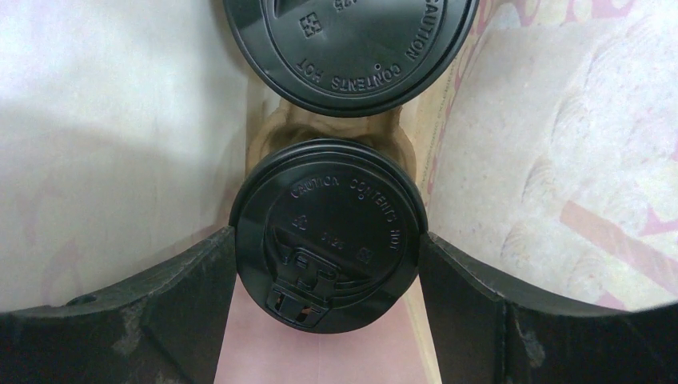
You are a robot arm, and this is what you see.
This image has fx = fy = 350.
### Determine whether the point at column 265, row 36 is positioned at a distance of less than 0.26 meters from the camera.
Yes.

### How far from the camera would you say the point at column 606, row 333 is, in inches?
1.9 inches from the camera.

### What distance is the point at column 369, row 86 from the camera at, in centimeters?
I'd estimate 11.7 centimeters.

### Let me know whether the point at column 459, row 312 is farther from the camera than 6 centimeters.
Yes.

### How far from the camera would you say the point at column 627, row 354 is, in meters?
Roughly 0.047 meters from the viewpoint.

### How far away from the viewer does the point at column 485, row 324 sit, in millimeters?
83 millimeters.

